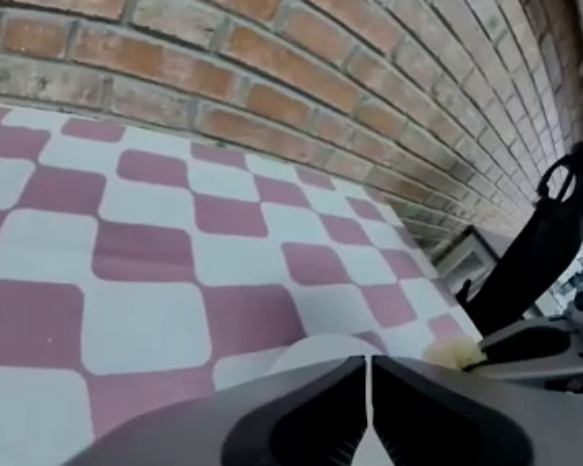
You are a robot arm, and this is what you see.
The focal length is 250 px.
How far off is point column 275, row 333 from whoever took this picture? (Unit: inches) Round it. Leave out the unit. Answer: 9
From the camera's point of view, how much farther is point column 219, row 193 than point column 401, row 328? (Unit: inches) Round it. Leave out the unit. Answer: 2
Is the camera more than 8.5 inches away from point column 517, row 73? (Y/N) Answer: Y
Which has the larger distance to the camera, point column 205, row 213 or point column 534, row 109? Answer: point column 534, row 109
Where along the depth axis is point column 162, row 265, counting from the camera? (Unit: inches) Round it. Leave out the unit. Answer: 9
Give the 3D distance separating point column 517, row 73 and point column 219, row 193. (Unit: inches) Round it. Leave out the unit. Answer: 27
